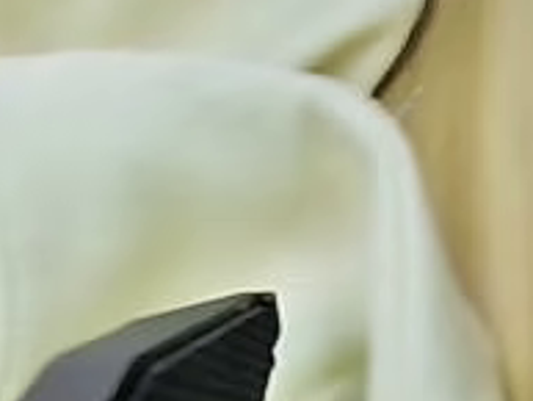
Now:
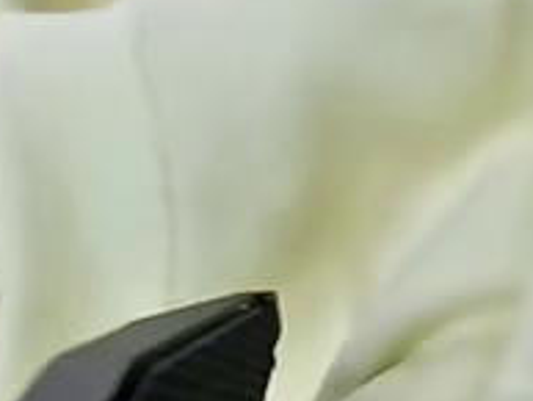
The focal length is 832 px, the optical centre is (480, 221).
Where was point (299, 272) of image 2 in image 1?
hidden
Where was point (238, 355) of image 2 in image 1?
on the gripper
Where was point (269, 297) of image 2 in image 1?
on the gripper
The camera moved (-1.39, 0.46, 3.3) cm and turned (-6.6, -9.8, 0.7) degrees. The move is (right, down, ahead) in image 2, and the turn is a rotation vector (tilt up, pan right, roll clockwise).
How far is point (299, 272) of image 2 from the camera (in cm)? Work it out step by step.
Match in image 1: hidden, so can't triangulate
Estimated depth ≈ 13.3 cm
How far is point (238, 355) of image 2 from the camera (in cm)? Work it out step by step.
Match in image 1: it moves with the camera, so can't triangulate
Estimated depth ≈ 8.9 cm
